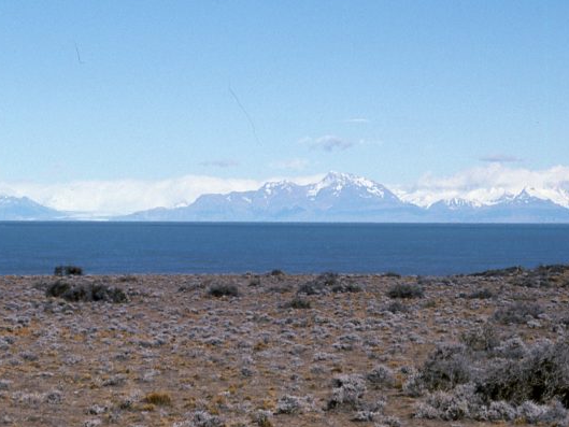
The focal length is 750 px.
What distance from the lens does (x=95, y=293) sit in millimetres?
27682

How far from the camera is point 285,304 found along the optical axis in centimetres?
2558

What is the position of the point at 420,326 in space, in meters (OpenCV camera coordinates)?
(3.74, 3.12, 20.34)

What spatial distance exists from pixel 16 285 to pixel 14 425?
2310 centimetres

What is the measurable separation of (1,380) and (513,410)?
8473 millimetres

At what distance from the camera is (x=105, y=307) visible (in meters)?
25.4

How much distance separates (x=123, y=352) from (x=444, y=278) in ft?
74.7

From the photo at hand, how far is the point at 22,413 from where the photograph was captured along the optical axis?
35.6 feet

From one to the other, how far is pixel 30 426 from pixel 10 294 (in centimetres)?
1984

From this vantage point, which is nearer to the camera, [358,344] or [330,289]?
[358,344]

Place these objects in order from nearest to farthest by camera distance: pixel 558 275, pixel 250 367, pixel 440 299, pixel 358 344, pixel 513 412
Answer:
pixel 513 412, pixel 250 367, pixel 358 344, pixel 440 299, pixel 558 275

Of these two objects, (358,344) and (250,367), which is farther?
(358,344)

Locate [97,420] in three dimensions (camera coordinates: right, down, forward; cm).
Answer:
(-252, 281, 1039)

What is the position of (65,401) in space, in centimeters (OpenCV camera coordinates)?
(-328, 285, 1164)

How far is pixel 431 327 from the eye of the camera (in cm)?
2017

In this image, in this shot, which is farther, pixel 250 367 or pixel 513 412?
pixel 250 367

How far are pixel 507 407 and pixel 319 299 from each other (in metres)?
17.4

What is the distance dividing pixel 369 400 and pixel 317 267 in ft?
208

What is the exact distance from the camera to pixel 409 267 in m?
75.8

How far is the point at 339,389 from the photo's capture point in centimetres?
1191

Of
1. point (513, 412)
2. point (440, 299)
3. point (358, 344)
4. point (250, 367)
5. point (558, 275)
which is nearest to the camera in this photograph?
point (513, 412)

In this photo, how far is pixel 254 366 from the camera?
1447cm

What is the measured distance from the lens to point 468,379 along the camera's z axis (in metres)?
12.1
